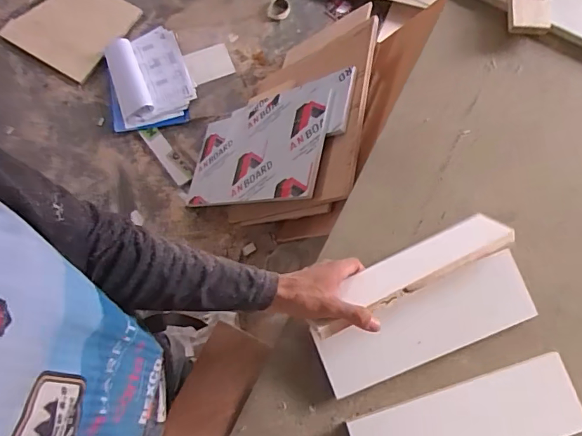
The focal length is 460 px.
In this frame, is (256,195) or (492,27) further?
(256,195)

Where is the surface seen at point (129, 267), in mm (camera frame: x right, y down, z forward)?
(-172, 53, 487)

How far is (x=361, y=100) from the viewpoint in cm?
117.9

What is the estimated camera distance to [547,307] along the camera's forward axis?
0.65m

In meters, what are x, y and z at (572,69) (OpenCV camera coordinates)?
(0.463, -0.244, 0.752)

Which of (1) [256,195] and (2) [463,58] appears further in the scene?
(1) [256,195]

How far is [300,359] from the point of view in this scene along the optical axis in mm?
629

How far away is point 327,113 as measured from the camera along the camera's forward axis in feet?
3.95

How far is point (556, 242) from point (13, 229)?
2.251 ft

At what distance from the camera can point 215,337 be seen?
25.57 inches

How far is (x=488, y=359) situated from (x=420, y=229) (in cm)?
20.0

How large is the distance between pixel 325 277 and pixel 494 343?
0.897ft

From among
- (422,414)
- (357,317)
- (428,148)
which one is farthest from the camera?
(428,148)

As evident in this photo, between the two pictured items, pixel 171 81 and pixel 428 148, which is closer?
pixel 428 148

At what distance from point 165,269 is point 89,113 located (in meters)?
1.30

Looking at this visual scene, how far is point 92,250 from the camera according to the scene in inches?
18.28

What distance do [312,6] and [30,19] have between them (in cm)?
103.2

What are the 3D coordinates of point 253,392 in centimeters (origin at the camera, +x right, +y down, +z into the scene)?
(-5.2, 23.9, 62.5)

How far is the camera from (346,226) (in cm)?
68.3

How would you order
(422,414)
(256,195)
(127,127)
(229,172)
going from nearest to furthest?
(422,414), (256,195), (229,172), (127,127)

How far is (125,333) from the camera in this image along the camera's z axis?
0.44 meters

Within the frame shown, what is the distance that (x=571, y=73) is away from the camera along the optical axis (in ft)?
2.46

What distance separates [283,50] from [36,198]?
1.42 m
